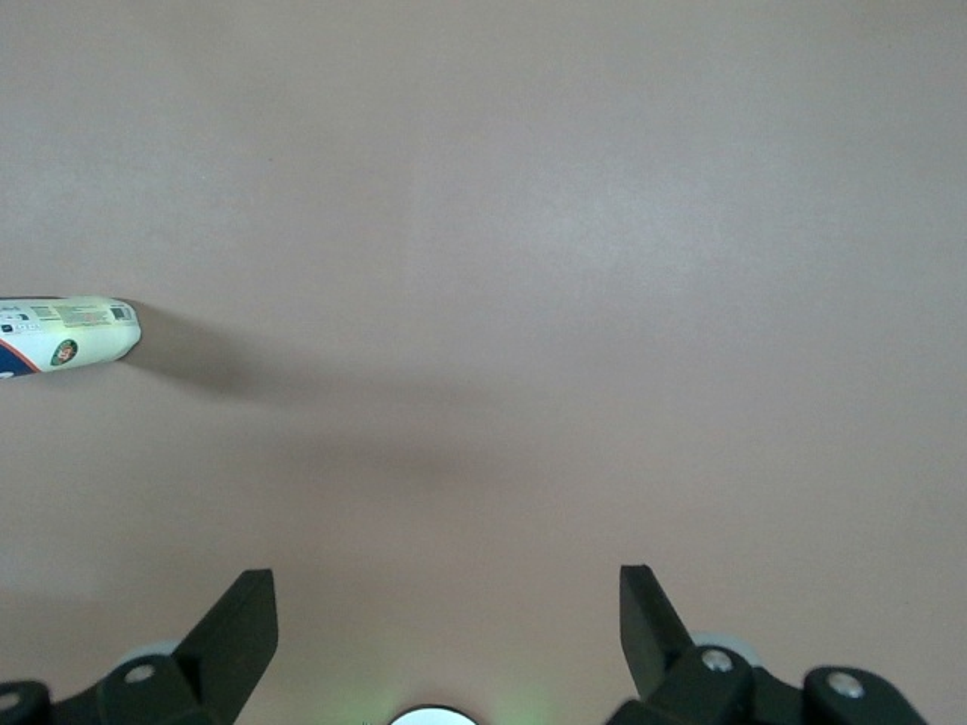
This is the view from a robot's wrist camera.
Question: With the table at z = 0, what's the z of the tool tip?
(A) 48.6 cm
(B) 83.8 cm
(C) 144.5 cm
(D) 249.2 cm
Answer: (A)

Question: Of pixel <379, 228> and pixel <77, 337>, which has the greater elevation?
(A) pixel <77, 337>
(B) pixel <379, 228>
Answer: (A)

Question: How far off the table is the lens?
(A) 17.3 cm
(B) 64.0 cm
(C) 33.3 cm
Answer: (B)

